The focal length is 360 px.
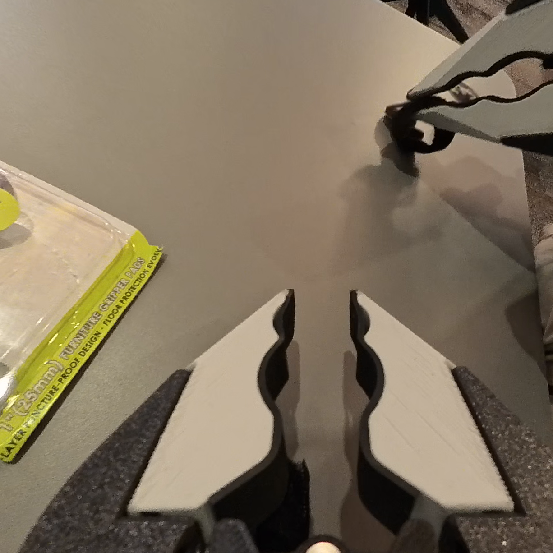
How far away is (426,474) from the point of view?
0.060m

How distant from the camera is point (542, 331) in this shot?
0.224m

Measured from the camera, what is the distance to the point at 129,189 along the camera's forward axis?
8.24 inches

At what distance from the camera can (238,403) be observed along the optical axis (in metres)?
0.082

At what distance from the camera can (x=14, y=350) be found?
15.6 centimetres

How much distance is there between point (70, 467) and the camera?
14.0cm

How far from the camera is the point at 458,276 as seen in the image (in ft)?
0.759

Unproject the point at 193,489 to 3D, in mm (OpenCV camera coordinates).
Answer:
(-14, 39, 63)

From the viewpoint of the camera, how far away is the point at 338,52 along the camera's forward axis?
316 mm

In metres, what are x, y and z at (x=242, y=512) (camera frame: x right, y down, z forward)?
(-0.006, 0.044, 0.063)

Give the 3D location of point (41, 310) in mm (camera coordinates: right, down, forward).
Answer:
(-95, 17, 166)

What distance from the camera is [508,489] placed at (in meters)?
0.055

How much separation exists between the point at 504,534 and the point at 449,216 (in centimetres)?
24.3
